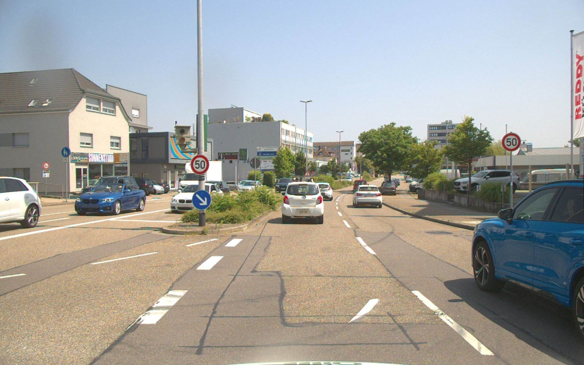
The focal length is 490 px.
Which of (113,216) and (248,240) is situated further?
(113,216)

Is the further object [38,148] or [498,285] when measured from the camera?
[38,148]

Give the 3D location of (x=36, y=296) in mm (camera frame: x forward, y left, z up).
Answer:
(6565, 3486, -1486)

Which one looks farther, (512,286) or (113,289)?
(113,289)

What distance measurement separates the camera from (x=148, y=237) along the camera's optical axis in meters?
13.5

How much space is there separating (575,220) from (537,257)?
726mm

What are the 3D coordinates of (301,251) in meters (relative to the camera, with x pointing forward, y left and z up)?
(11.25, -0.11, -1.57)

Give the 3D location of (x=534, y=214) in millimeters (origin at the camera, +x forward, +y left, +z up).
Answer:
(6022, -2913, -409)

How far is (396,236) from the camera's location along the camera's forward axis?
581 inches

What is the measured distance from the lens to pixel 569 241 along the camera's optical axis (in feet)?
17.0

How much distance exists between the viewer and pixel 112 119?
172 feet

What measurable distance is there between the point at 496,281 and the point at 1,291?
6.86 metres

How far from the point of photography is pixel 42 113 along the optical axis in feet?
152

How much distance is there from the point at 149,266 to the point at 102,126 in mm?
45848

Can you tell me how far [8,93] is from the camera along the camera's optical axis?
167 feet

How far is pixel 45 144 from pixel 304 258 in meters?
43.7

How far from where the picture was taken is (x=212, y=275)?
819 cm

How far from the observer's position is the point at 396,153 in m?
61.8

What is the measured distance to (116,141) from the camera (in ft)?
175

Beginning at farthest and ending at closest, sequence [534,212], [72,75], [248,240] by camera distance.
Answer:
[72,75] → [248,240] → [534,212]

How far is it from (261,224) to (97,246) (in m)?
7.39

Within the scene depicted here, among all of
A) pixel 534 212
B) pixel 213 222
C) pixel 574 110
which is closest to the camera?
pixel 534 212

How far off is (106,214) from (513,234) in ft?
62.4
